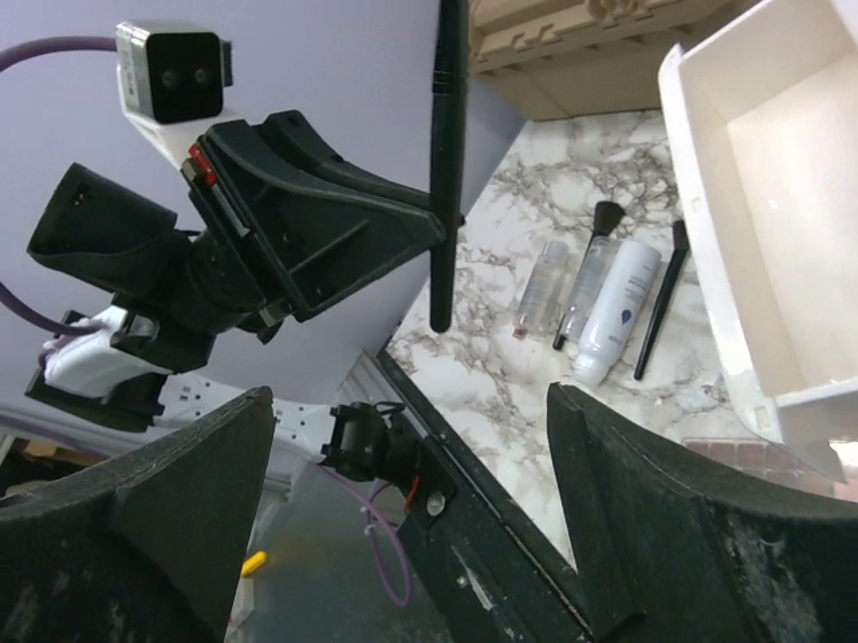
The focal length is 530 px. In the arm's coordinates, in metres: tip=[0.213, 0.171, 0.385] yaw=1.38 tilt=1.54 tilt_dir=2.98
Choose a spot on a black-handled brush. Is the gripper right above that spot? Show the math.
Black-handled brush: at (653, 322)
Spot straight below the gripper: (827, 582)
Gap right in the image ≈ -0.052 m
Gap up in the image ≈ 0.248 m
Image right, in the arm's axes = (cos(yaw), sin(yaw)) = (cos(1.38), sin(1.38)) = (0.190, 0.982)
Image up, in the arm's axes = (-sin(yaw), cos(yaw)) = (-0.982, 0.190)
Move = gap right × image right + gap up × image up = -0.052 × (0.190, 0.982) + 0.248 × (-0.982, 0.190) = (-0.253, -0.004) m
Goal = tip + move = (0.213, 0.171) + (-0.253, -0.004) = (-0.040, 0.167) m
Length of the move = √((-0.253)² + (-0.004)²) = 0.253 m
Lined up (within 0.02 m)? 0.253 ≥ 0.02, so no
